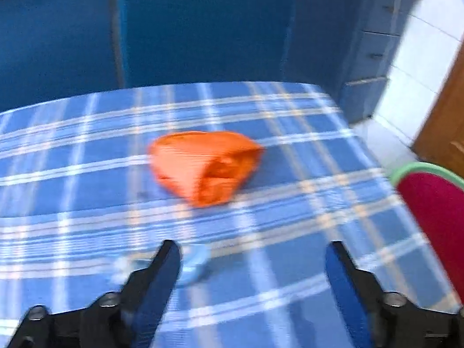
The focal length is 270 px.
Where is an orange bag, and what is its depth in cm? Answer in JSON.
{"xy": [205, 164], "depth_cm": 19.7}
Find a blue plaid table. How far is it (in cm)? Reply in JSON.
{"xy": [40, 208], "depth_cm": 18.9}
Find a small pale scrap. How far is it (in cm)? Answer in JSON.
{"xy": [194, 264], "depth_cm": 16.4}
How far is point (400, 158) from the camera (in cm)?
122.2
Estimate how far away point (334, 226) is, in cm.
22.0
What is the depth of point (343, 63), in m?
0.951
